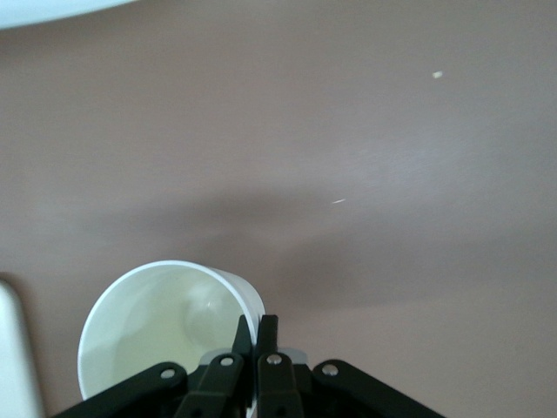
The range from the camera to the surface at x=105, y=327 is 15.3 cm.
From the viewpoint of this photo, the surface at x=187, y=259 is 29.4 cm away.
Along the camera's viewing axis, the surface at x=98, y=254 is 30.3 cm out.
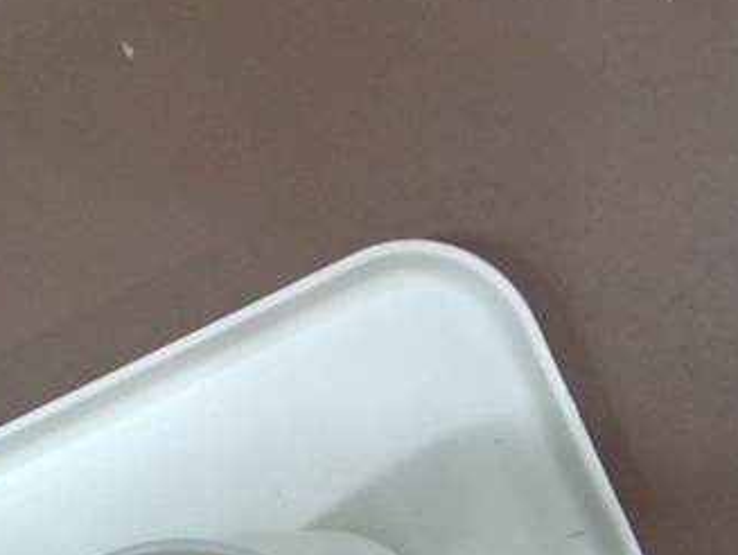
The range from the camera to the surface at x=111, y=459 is 24.0 cm.
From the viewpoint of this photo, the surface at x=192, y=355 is 23.4 cm away.
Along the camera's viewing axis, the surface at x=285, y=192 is 24.1 cm out.
